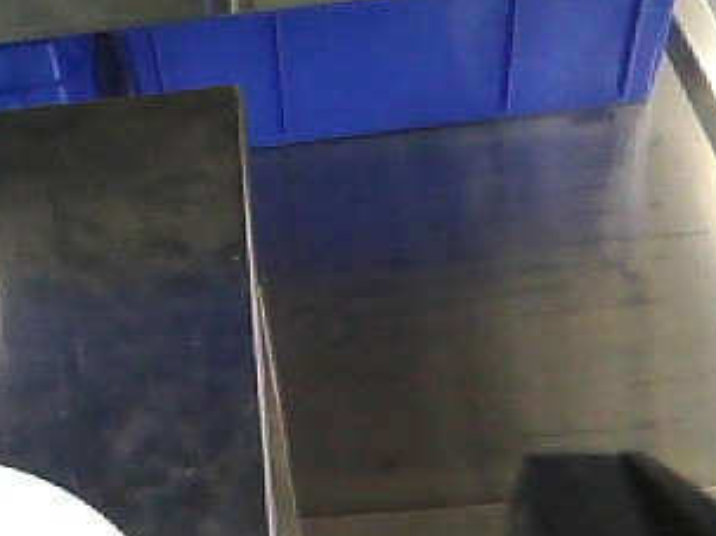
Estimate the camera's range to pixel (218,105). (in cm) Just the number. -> 47.2
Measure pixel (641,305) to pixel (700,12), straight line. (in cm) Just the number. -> 37.2
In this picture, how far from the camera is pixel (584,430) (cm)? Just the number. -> 87.0
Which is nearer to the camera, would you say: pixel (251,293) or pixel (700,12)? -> pixel (251,293)
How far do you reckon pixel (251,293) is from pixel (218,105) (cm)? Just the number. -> 10.3
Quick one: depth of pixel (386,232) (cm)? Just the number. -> 102.0
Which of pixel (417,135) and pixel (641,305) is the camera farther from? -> pixel (417,135)
